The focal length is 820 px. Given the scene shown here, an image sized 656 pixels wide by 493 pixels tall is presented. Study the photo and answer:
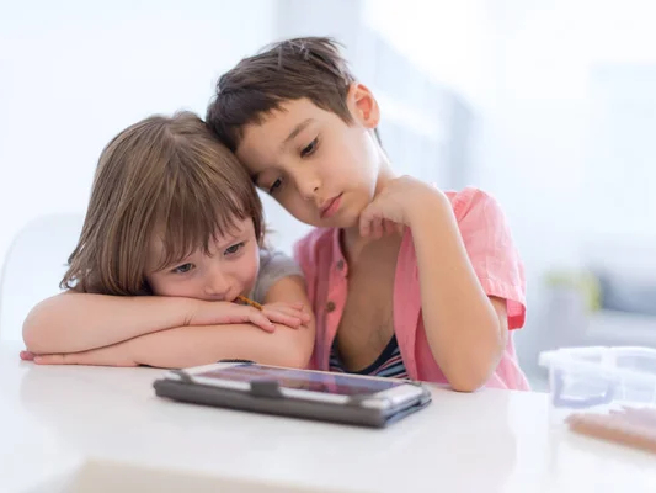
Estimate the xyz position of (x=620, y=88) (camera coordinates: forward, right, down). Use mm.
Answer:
(4045, 1434, -775)

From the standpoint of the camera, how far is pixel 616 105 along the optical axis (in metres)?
4.08

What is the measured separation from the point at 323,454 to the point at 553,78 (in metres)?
3.80

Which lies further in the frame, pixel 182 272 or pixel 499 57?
pixel 499 57

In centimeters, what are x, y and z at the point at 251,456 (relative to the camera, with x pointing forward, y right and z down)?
(49, -5, 13)

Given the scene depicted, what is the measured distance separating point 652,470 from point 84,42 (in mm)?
1226

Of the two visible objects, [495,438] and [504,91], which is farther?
[504,91]

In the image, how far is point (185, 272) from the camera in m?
0.99

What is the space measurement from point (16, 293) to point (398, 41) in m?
1.59

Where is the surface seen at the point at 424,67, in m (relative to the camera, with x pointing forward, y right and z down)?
(2.57, 0.30, -0.56)

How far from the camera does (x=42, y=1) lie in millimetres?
1315

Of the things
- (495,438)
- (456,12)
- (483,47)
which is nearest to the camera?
(495,438)

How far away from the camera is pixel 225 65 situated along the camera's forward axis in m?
2.03

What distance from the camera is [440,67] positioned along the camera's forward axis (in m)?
2.64

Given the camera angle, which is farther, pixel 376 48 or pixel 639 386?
pixel 376 48

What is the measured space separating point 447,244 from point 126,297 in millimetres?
373

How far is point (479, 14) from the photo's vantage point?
3704 millimetres

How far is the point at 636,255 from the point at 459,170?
1.07m

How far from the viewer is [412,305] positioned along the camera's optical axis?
102cm

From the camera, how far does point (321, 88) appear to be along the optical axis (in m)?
1.05

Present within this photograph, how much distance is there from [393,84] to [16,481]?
6.93 ft

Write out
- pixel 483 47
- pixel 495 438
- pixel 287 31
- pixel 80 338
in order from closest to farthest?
pixel 495 438, pixel 80 338, pixel 287 31, pixel 483 47

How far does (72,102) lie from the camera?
1.41 meters
